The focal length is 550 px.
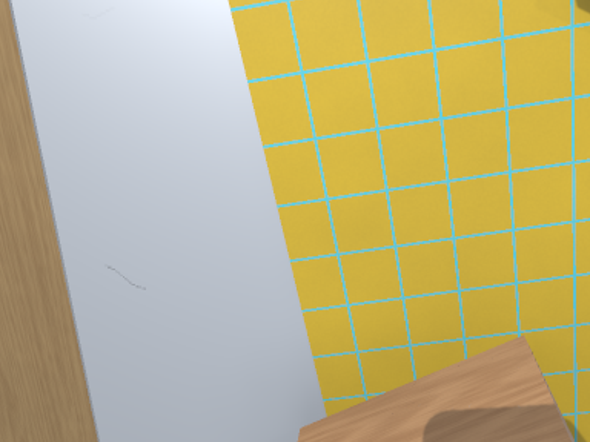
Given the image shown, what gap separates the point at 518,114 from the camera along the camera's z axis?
0.485 ft

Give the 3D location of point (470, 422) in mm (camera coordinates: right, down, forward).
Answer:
(49, 57, 147)

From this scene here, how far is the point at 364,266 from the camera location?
6.66 inches

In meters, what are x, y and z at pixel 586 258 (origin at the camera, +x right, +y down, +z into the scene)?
(0.088, 0.011, 0.157)

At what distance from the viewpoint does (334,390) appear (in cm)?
18.6

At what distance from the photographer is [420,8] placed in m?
0.144

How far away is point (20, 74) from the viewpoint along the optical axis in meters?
0.949

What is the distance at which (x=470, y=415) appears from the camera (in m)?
0.149

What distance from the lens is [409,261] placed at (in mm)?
167

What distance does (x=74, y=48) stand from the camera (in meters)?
0.162

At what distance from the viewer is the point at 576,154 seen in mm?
149
